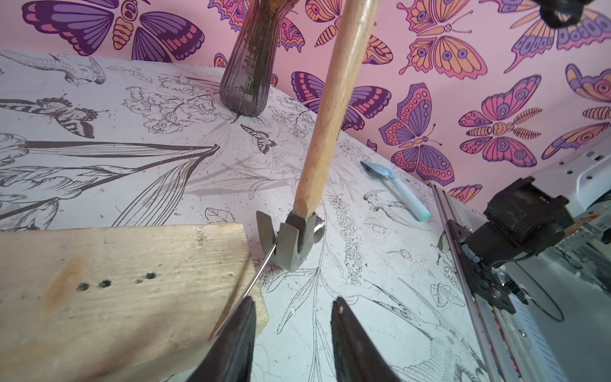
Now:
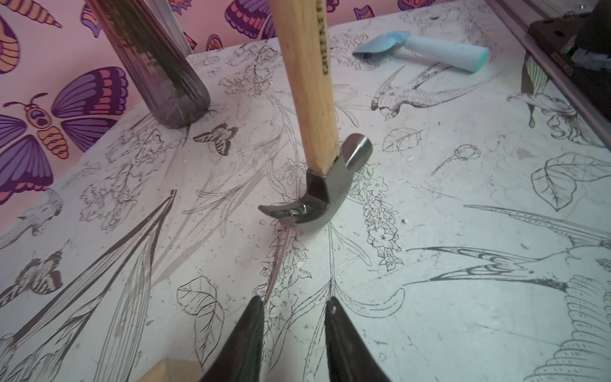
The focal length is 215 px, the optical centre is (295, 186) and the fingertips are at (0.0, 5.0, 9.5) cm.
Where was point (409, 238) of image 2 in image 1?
[366, 274]
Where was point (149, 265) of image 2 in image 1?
[185, 178]
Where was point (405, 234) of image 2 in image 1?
[365, 271]
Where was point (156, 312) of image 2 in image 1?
[184, 210]
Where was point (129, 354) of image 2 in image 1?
[154, 224]
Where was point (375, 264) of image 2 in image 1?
[345, 275]
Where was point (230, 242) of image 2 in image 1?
[255, 206]
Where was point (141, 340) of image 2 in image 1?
[167, 220]
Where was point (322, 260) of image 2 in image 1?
[315, 254]
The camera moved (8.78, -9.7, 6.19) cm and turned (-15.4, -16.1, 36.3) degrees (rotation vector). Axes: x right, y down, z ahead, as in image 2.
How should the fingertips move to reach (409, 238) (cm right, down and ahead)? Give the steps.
Same point in image 1: (366, 274)
Lens distortion: small
Without the rotation = (366, 274) rotated by (15.4, 16.1, -36.3) degrees = (461, 139)
Shift in y = 139 - 238 = -99 px
Pixels from centre = 139 - 186 = -47 px
Depth = (focal length · move down - pixels from centre · move ahead) / shift = (215 · (-9.7) - (-47) · 6.19) / (-99) = (-2085.5 - (-290.93)) / (-99) = -1794.57 / (-99) = 18.1 cm
Right of the camera ≈ 9.5 cm
Down from the camera ≈ 4.1 cm
From the fingertips = (right, down, depth) - fingertips = (9.5, 4.1, 18.1) - (0.0, 5.0, 9.5) = (9.5, -0.9, 8.6) cm
Between the fingers? no
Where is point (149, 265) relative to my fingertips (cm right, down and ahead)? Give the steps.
Same point in image 1: (185, 178)
Lens distortion: small
Without the rotation = (185, 178) rotated by (15.4, 16.1, -36.3) degrees = (247, 170)
Shift in x = 247 - 149 = 98 px
Pixels from centre = 247 - 295 = -48 px
Depth = (focal length · move right - pixels from centre · move ahead) / shift = (215 · 8.78 - (-48) · 6.19) / 98 = (1887.7 - (-297.12)) / 98 = 2184.82 / 98 = 22.3 cm
Right of the camera ≈ -15.1 cm
Down from the camera ≈ 7.7 cm
From the fingertips = (right, down, depth) - fingertips = (-15.1, 7.7, 22.3) - (0.0, 5.0, 9.5) = (-15.1, 2.7, 12.8) cm
Between the fingers? no
